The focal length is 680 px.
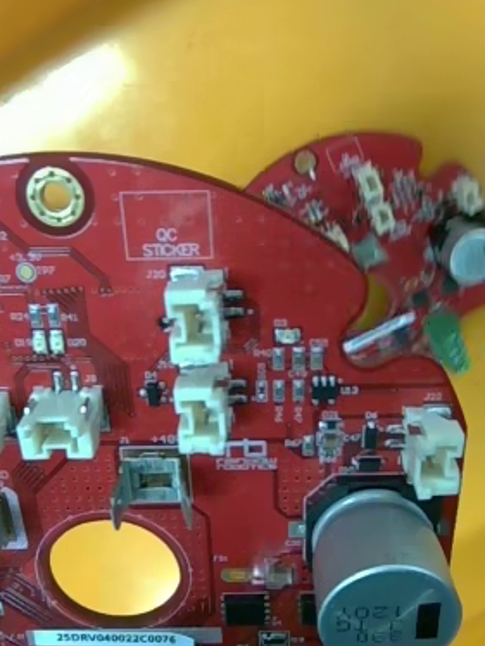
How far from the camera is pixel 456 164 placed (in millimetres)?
205

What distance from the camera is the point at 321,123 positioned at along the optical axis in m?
0.21

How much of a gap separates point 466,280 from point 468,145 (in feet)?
0.14

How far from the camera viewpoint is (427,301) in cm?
22.2

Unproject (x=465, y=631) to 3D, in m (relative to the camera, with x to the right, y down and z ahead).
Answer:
(0.094, 0.130, 0.269)

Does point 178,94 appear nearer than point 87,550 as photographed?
Yes

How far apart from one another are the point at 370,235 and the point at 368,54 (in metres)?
0.05

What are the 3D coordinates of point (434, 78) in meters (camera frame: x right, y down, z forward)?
(0.057, -0.072, 0.207)

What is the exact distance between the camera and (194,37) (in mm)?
201

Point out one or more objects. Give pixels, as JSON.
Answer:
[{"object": "round red circuit board", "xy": [137, 429]}]

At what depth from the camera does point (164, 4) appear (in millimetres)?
197

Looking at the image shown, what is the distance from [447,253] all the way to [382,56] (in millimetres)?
60

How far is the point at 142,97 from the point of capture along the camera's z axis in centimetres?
20.5

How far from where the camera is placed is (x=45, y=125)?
206mm

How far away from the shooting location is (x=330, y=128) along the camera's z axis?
0.688 feet

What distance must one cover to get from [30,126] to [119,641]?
15.6cm
